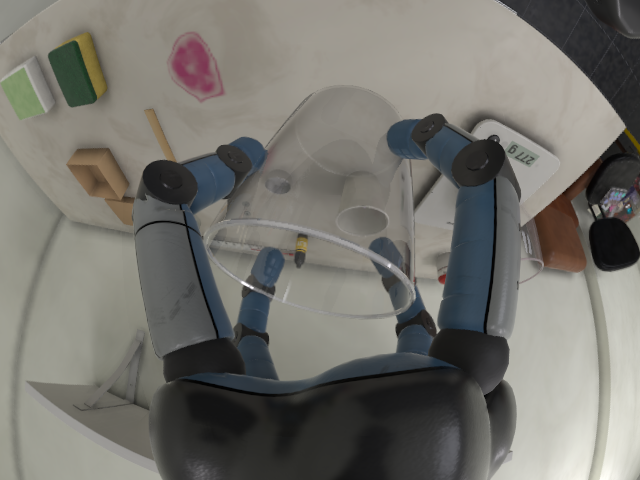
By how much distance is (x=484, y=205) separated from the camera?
0.165 ft

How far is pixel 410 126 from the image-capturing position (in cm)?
9.2

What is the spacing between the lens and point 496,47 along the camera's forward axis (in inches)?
5.91

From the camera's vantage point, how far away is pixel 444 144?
7.2cm

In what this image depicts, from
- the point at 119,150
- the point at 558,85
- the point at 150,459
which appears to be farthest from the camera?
the point at 119,150

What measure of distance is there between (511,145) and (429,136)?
10.13 inches

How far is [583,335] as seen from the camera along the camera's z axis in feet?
2.098

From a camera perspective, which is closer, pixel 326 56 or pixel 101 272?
pixel 326 56

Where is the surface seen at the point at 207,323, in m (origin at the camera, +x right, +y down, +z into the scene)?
(-0.023, 0.017, 0.046)

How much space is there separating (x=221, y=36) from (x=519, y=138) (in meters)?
0.348

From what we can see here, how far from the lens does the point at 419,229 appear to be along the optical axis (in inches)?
17.68

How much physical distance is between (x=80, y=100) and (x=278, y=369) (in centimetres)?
60.6

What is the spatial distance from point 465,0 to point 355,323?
0.614 meters

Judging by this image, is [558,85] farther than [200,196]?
Yes

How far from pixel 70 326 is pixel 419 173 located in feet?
2.958

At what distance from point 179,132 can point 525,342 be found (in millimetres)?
1064

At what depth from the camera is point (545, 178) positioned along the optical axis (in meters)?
0.258

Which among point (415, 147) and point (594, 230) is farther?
point (594, 230)

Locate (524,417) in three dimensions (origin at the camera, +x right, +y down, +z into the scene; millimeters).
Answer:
(661, 574, 474)

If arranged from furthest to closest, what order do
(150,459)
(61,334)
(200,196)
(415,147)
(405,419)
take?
(61,334), (150,459), (415,147), (200,196), (405,419)

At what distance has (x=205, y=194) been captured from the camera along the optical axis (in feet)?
0.239

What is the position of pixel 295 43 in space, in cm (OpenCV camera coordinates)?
(-2.3, -18.6, 18.8)

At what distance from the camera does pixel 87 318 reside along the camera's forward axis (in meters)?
0.449
